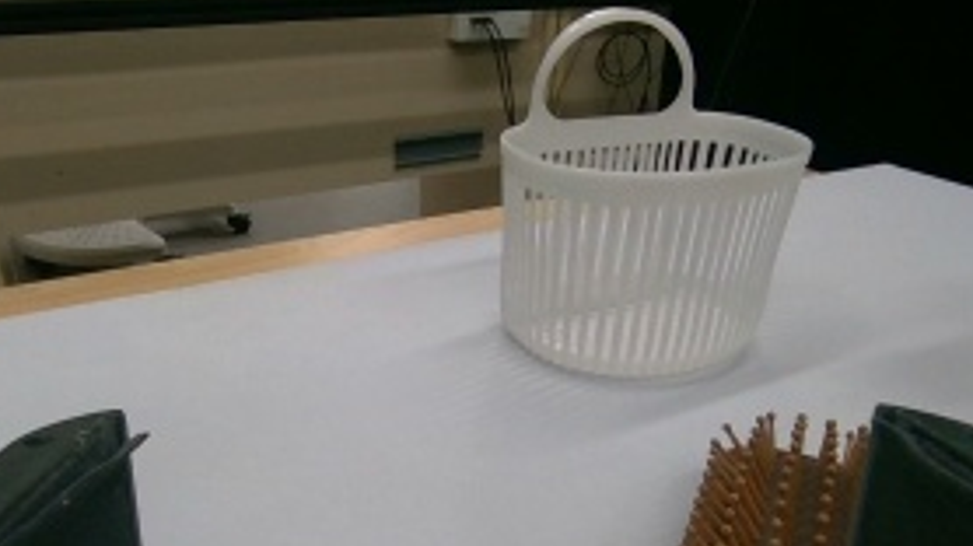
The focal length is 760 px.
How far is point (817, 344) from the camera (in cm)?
36.7
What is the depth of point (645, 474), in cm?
28.1
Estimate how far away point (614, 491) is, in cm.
27.2
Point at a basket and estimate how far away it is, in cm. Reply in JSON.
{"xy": [645, 197], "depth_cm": 28.6}
